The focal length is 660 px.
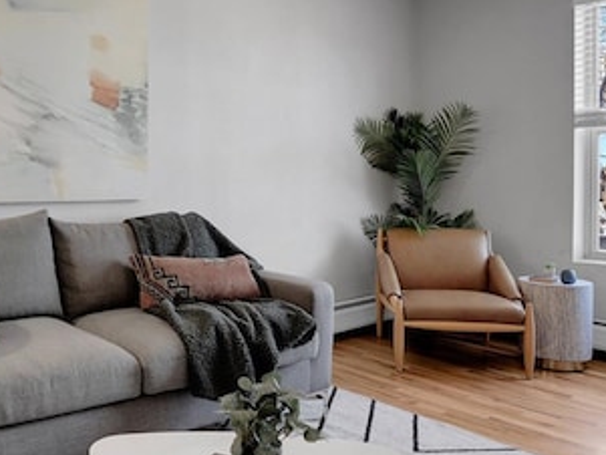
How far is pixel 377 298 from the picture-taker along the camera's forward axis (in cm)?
462

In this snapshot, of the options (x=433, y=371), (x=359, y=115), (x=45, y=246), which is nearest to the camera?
(x=45, y=246)

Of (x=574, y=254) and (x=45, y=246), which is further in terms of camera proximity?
(x=574, y=254)

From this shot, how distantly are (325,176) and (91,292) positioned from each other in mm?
2108

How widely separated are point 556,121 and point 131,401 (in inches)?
133

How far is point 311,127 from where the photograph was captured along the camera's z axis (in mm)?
4422

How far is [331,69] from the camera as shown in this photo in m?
4.53

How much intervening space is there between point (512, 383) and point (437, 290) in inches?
27.7

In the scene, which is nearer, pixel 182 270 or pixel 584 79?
pixel 182 270

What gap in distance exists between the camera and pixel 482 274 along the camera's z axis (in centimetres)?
437

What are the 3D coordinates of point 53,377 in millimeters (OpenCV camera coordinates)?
(-812, 488, 2062)

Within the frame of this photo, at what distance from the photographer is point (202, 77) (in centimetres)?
371

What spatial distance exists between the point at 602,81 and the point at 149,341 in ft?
11.2

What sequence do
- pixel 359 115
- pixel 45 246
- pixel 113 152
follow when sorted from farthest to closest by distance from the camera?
pixel 359 115, pixel 113 152, pixel 45 246

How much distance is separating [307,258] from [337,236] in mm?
340

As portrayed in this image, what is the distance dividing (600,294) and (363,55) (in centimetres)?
218

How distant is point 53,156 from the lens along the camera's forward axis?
9.85 ft

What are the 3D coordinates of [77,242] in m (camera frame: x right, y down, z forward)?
(-1.02, 0.07, 2.86)

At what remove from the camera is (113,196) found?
3273mm

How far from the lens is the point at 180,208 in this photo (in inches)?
144

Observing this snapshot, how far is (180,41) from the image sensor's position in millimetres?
3576

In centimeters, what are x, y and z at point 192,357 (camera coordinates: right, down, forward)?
(-42, 48, 244)

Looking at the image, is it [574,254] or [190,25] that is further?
[574,254]
